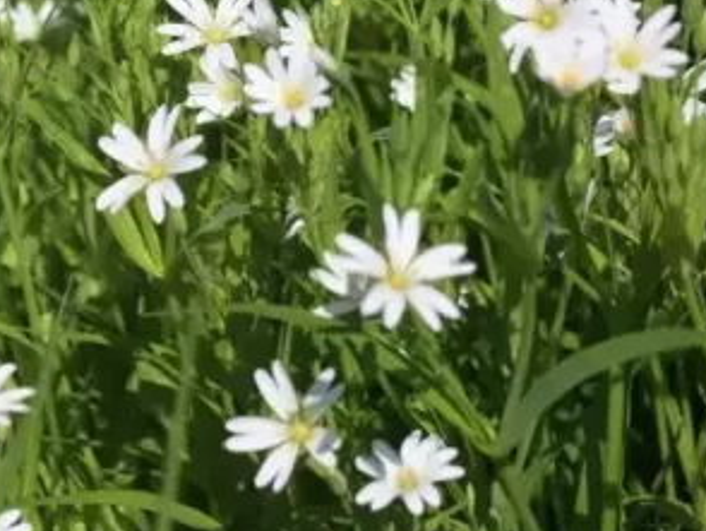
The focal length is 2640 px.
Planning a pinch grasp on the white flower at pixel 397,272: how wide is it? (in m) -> 0.026 metres
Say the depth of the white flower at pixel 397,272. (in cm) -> 45.9 centimetres
